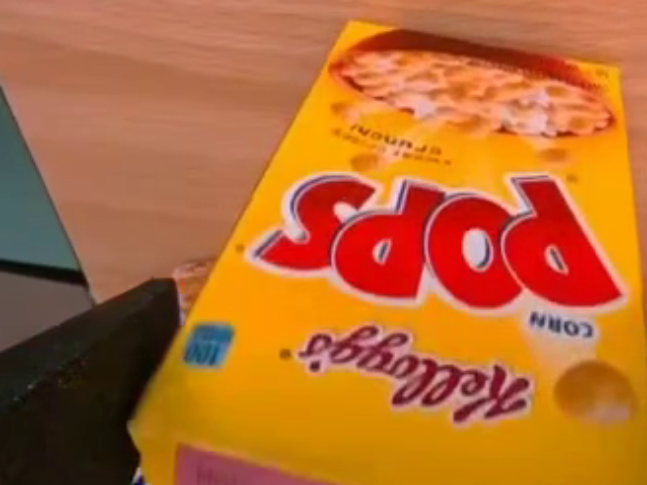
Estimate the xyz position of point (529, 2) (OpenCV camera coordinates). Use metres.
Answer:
(0.052, -0.061, 0.157)

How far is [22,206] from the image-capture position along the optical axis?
34.3 cm

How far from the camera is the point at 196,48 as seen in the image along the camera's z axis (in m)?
0.194

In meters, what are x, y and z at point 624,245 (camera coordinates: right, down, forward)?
(0.054, 0.001, 0.112)

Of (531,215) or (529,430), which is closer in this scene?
(529,430)

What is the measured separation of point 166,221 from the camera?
9.82 inches

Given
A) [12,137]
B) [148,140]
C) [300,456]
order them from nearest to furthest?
[300,456] < [148,140] < [12,137]

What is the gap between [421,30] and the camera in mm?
170

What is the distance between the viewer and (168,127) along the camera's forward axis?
0.714 feet

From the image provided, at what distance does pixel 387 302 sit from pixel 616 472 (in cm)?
3.9

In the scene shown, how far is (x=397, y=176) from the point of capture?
0.125 metres

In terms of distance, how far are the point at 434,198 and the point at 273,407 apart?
0.171 feet

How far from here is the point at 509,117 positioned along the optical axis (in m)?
0.141

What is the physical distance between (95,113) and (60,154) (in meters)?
0.028

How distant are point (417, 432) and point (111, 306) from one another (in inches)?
1.81

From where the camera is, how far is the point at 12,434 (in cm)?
6.5

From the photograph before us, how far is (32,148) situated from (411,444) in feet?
0.678

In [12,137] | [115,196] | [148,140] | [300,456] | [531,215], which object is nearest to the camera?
[300,456]

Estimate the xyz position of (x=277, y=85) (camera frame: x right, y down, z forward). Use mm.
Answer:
(-14, -47, 195)

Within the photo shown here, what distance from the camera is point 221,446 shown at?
8.4cm

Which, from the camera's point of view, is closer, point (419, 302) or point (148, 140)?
point (419, 302)

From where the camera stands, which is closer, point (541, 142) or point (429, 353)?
point (429, 353)

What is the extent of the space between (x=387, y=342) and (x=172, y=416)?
3.1 centimetres
